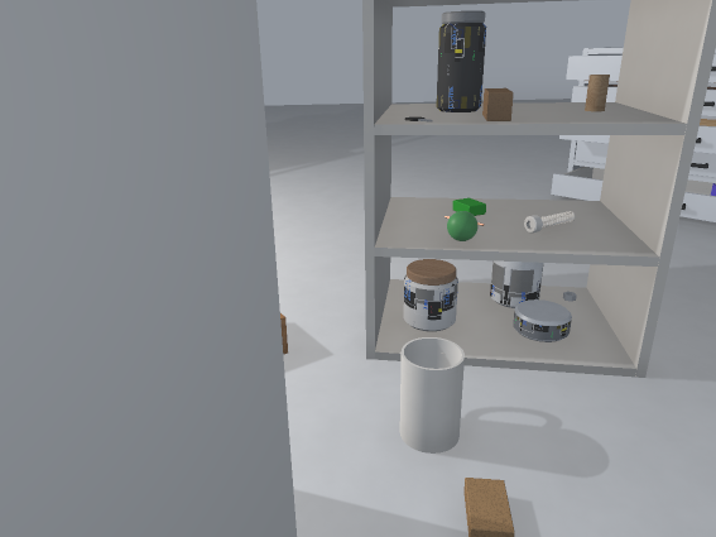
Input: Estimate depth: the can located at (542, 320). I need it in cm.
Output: Approximately 81.6 centimeters.
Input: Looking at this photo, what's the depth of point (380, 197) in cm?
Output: The depth is 79.9 centimeters.
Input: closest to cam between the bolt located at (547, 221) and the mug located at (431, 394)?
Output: The mug.
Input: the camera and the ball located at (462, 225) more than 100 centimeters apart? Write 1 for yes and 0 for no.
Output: 0
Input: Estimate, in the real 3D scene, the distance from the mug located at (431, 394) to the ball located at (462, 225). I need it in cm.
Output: The distance is about 25.1 centimeters.
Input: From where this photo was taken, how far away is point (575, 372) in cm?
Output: I'd say 76.9 centimeters.
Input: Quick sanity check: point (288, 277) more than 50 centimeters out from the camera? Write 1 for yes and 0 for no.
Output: 1
